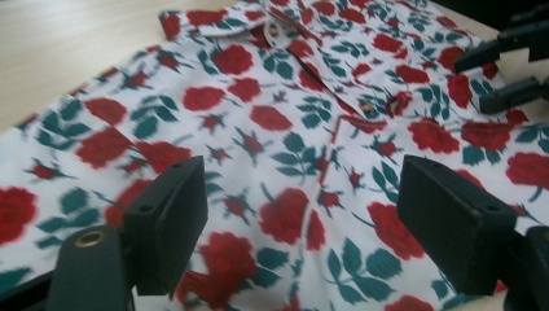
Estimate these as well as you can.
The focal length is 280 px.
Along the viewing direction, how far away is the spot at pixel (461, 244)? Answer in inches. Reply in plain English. The spot at pixel (461, 244) sits 2.6 inches from the camera.
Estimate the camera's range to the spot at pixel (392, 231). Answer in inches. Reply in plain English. From the lens, the spot at pixel (392, 231) is about 6.3 inches away.
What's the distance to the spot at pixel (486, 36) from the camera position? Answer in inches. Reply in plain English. From the look of it, the spot at pixel (486, 36) is 14.3 inches from the camera.
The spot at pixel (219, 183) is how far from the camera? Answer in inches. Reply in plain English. The spot at pixel (219, 183) is at a depth of 6.7 inches.
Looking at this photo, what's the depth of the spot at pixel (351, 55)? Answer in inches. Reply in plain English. The spot at pixel (351, 55) lies at roughly 11.2 inches from the camera.
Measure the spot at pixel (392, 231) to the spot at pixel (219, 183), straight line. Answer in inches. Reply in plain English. Going straight from the spot at pixel (392, 231) to the spot at pixel (219, 183) covers 4.1 inches.
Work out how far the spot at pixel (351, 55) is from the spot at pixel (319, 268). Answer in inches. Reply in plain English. A straight line from the spot at pixel (351, 55) to the spot at pixel (319, 268) would be 8.6 inches long.
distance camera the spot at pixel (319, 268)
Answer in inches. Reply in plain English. The camera is separated from the spot at pixel (319, 268) by 5.6 inches.
